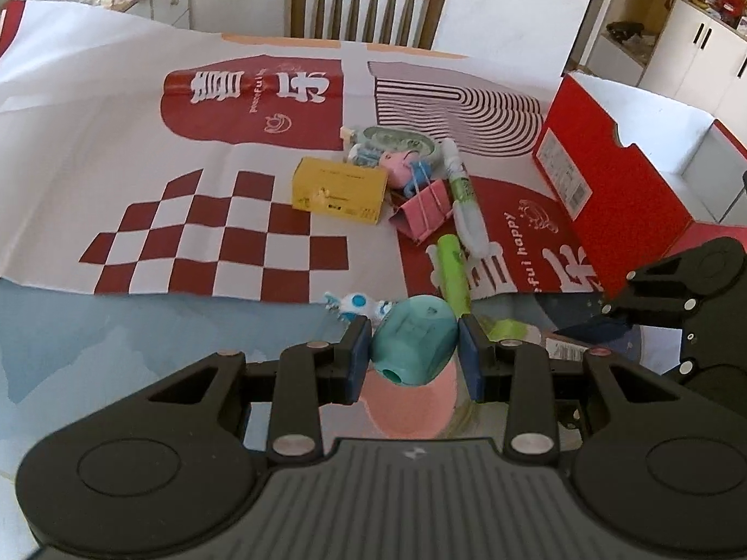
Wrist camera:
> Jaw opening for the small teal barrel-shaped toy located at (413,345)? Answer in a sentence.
To grasp the small teal barrel-shaped toy located at (413,345), the gripper must open about 0.028 m.
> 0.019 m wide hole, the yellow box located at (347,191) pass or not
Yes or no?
No.
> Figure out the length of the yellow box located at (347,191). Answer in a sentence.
The physical length of the yellow box located at (347,191) comes to roughly 0.070 m.
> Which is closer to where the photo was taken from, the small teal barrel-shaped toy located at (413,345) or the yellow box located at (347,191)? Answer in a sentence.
Between the yellow box located at (347,191) and the small teal barrel-shaped toy located at (413,345), the nearer to the camera turns out to be the small teal barrel-shaped toy.
